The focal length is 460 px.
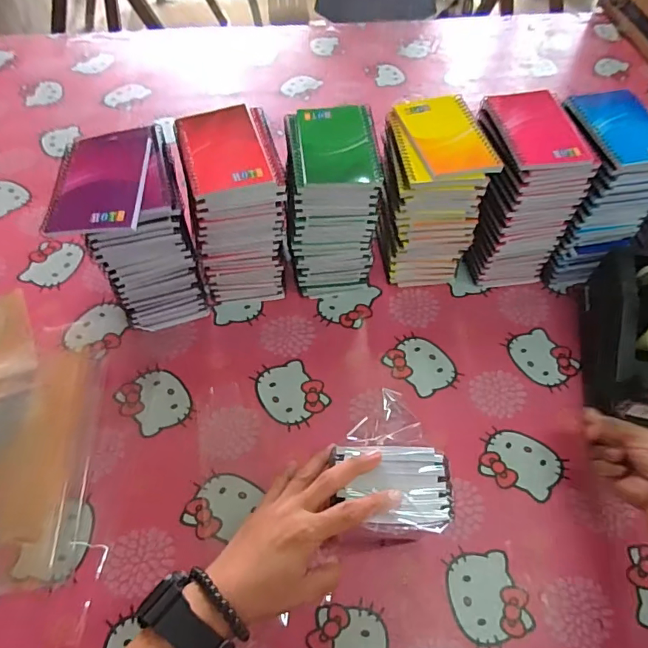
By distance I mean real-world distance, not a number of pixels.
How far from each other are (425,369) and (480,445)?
0.111 meters

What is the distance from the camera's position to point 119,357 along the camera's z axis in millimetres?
568

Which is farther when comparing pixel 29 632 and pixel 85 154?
pixel 85 154

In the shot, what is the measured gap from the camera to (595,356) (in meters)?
0.538

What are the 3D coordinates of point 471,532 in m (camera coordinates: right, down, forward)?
(0.150, 0.213, 0.448)

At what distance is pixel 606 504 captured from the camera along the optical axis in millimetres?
462

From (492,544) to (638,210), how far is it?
0.434 meters

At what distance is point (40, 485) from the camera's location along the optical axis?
473 mm

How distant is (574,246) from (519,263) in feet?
0.220

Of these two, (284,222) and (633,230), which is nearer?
(284,222)

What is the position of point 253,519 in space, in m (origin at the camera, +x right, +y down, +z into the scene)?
(-0.056, 0.155, 0.354)

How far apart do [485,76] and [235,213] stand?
70.7cm

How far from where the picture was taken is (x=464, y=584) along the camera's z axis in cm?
42.4

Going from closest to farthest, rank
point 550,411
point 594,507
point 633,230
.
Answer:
point 594,507 → point 550,411 → point 633,230

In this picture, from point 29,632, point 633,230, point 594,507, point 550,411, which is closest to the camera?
point 29,632

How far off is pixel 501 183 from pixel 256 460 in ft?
1.372

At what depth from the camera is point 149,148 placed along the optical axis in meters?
0.508

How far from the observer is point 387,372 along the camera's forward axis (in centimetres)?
56.0

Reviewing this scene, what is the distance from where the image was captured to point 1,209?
0.716m

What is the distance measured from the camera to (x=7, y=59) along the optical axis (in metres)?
0.951

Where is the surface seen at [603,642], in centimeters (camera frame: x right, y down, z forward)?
(25.9, 29.5, 39.2)

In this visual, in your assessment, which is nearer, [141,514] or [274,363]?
[141,514]

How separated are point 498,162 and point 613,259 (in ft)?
0.618
